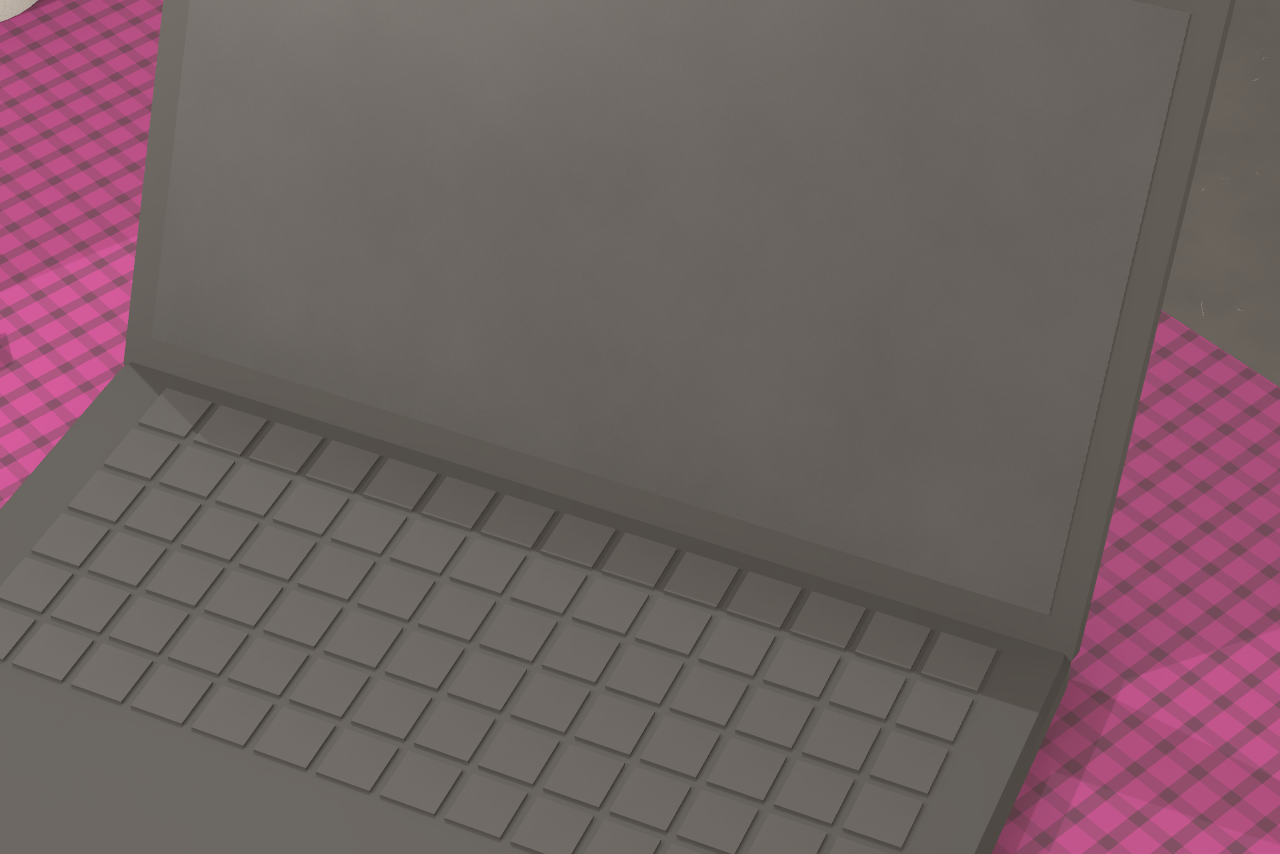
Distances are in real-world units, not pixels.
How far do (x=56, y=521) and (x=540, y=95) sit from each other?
185 millimetres

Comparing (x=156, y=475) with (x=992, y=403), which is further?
(x=156, y=475)

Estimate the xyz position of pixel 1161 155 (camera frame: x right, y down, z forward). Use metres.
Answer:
(0.133, -0.069, 0.713)

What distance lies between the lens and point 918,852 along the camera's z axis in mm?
710

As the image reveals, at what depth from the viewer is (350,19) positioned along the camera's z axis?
792 millimetres

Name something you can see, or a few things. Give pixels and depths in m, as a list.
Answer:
- laptop [600,426]: 0.794 m

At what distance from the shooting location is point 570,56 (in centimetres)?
76.8

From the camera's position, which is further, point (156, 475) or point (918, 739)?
point (156, 475)

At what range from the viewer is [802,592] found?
2.545 feet

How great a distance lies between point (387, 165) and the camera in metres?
0.80

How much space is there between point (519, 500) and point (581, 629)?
0.175 feet

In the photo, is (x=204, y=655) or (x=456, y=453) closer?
(x=204, y=655)

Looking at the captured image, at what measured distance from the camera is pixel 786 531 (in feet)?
2.56

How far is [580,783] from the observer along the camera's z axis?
728mm

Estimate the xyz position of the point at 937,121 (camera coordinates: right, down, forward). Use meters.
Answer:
(0.078, -0.080, 0.733)

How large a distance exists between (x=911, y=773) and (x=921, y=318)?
0.12m

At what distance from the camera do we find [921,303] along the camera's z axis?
747mm

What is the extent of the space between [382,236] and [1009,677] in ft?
0.72
